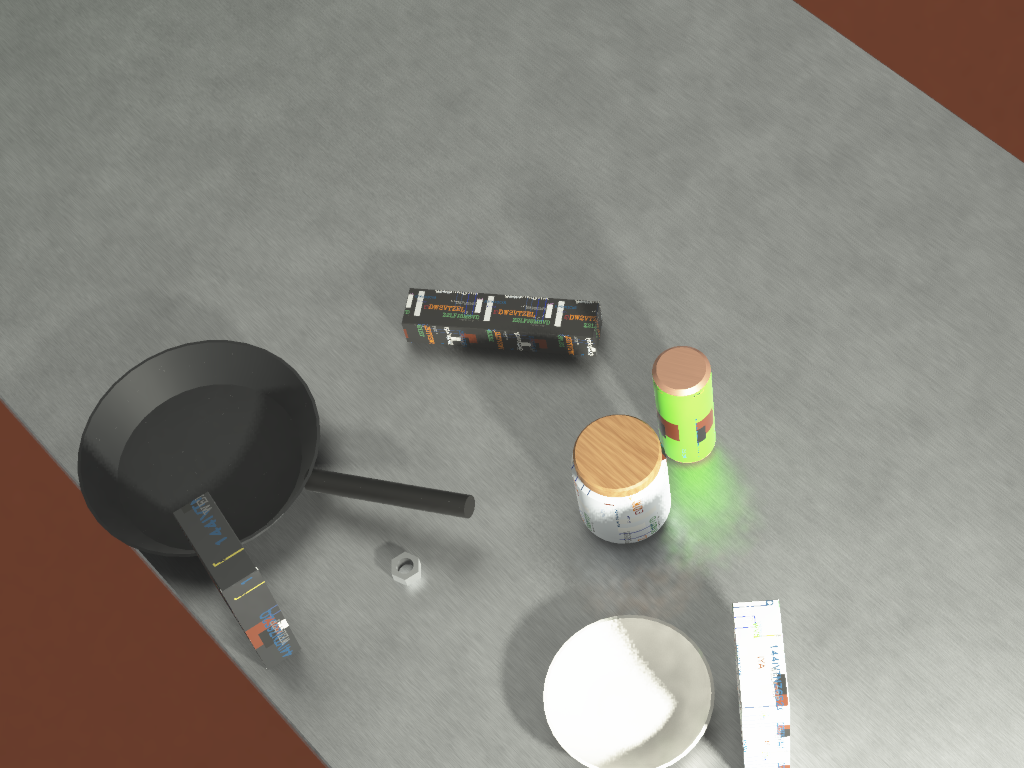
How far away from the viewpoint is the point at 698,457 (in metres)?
1.832

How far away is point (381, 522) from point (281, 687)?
186 mm

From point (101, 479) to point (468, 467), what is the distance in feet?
1.180

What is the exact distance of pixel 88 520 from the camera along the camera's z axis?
9.083ft

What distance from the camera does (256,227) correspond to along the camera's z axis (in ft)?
6.731

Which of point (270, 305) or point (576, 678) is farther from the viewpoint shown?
point (270, 305)

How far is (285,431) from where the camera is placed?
191.2 cm

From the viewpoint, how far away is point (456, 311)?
6.304 ft

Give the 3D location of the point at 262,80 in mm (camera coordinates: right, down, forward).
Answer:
(-279, -339, 2157)

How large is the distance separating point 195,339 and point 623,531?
1.671ft

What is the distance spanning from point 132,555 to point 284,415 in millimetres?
891

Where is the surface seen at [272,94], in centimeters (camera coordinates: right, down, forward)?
(-26.6, -32.1, 214.4)

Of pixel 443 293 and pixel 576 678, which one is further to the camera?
pixel 443 293

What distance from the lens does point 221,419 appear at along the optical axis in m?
1.928

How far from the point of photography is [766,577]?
5.812 ft

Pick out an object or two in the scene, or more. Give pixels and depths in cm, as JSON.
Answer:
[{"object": "nut", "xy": [404, 561], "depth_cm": 181.8}]

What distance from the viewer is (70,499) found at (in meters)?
2.790

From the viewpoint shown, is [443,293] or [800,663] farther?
[443,293]
